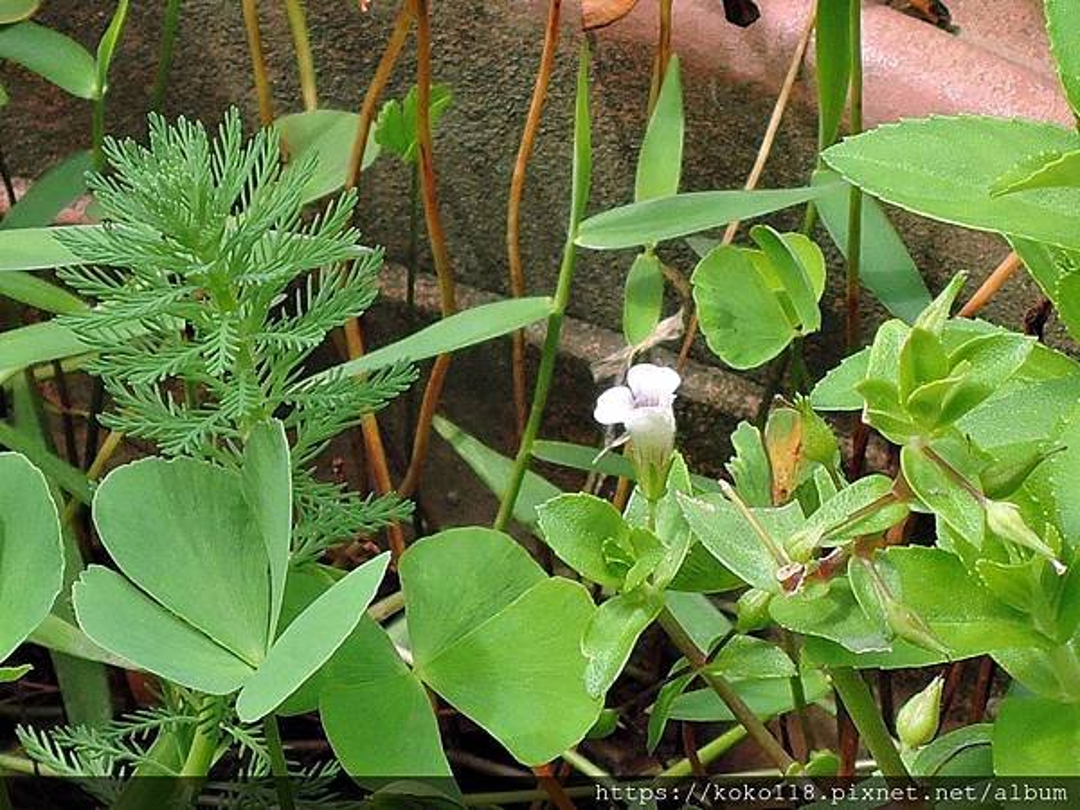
Please tell me the depth of the green stem seen at 558,296 as seen from the camera. Report lengths in m. Reply in plain English.
0.282 metres or so.
Could you tell me how long the green leaf seen at 684,215 is in the real world, in m? Reply in plain English.
0.036 metres end to end.
Not the length, the width: how wide is the fern-like plant seen at 229,308, in m? Reply in plain English.
0.037 metres or so.
Can you tell whether the clover-shaped leaf seen at 211,576 is broader than 0.01 metres?
yes
